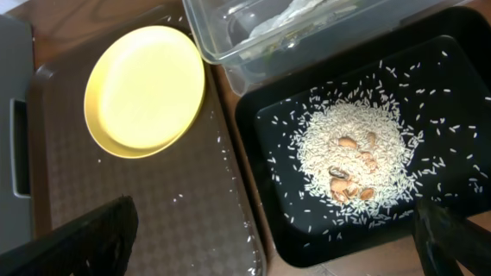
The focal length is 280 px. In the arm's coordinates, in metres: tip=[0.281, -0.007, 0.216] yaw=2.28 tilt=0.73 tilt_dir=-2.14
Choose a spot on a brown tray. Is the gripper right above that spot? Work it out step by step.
Brown tray: at (198, 240)
Going straight down, the gripper lands at: (323, 203)
Offset right in the picture ≈ -0.147 m
Offset up in the picture ≈ -0.044 m
Picture right, in the arm's axes = (cos(yaw), sin(yaw)) = (cos(2.28), sin(2.28)) = (-0.651, 0.759)
Picture up, in the arm's axes = (-sin(yaw), cos(yaw)) = (-0.759, -0.651)
Move = offset right · picture right + offset up · picture up = -0.147 · (-0.651, 0.759) + (-0.044) · (-0.759, -0.651) = (0.129, -0.083) m
Goal = tip + move = (0.281, -0.007) + (0.129, -0.083) = (0.410, -0.090) m
Length of the move = √(0.129² + (-0.083)²) = 0.153 m
Lined up (within 0.02 m)? 0.153 ≥ 0.02, so no
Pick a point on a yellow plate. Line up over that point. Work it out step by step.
Yellow plate: at (146, 83)
Going straight down, the gripper lands at: (323, 203)
Offset right in the picture ≈ -0.237 m
Offset up in the picture ≈ 0.158 m
Picture right, in the arm's axes = (cos(yaw), sin(yaw)) = (cos(2.28), sin(2.28)) = (-0.651, 0.759)
Picture up, in the arm's axes = (-sin(yaw), cos(yaw)) = (-0.759, -0.651)
Move = offset right · picture right + offset up · picture up = -0.237 · (-0.651, 0.759) + 0.158 · (-0.759, -0.651) = (0.034, -0.283) m
Goal = tip + move = (0.281, -0.007) + (0.034, -0.283) = (0.315, -0.290) m
Length of the move = √(0.034² + (-0.283)²) = 0.285 m
Lined up before the move (within 0.02 m)? 0.285 ≥ 0.02, so no
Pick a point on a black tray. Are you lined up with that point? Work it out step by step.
Black tray: at (477, 72)
Going straight down, the gripper lands at: (323, 203)
Offset right in the picture ≈ 0.166 m
Offset up in the picture ≈ 0.134 m
Picture right, in the arm's axes = (cos(yaw), sin(yaw)) = (cos(2.28), sin(2.28)) = (-0.651, 0.759)
Picture up, in the arm's axes = (-sin(yaw), cos(yaw)) = (-0.759, -0.651)
Move = offset right · picture right + offset up · picture up = 0.166 · (-0.651, 0.759) + 0.134 · (-0.759, -0.651) = (-0.210, 0.039) m
Goal = tip + move = (0.281, -0.007) + (-0.210, 0.039) = (0.071, 0.032) m
Length of the move = √((-0.210)² + 0.039²) = 0.214 m
Lined up (within 0.02 m)? 0.214 ≥ 0.02, so no
